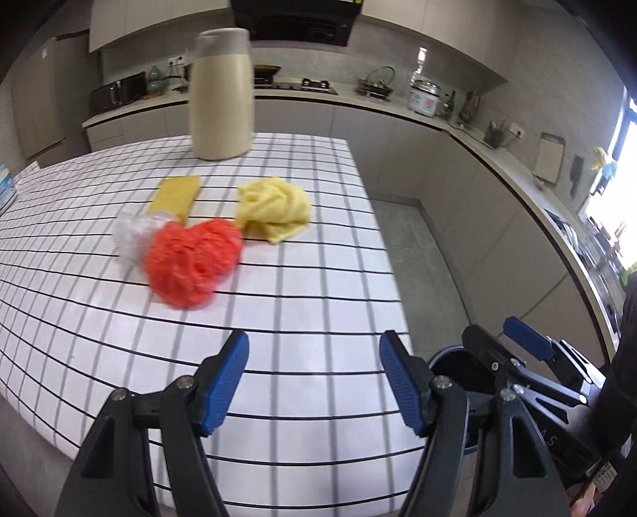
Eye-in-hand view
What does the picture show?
A kitchen seen past black and blue gripper fingers, with a few items on a white gridded surface.
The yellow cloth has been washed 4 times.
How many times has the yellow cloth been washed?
4 times
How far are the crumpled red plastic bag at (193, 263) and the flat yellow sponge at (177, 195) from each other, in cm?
14.7 cm or so.
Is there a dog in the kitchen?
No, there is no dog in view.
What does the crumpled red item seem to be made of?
Thin plastic
